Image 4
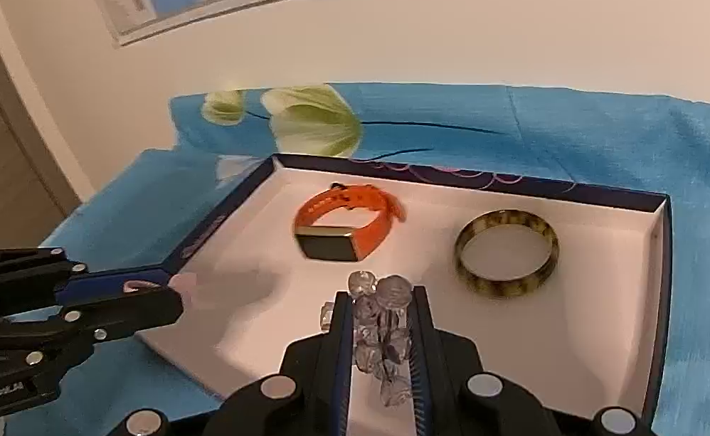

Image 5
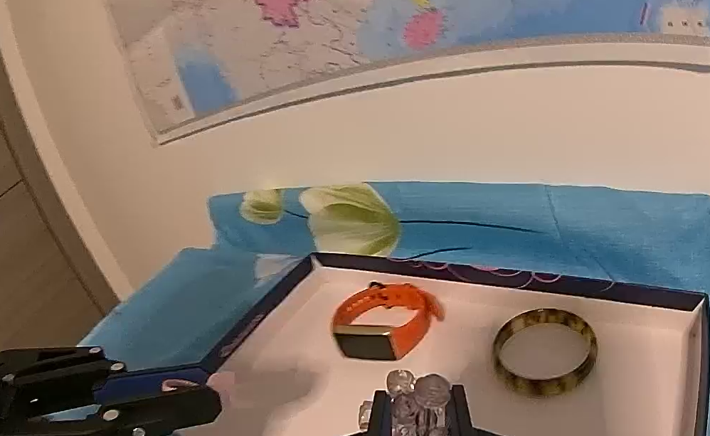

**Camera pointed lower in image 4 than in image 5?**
yes

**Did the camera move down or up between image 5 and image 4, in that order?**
down

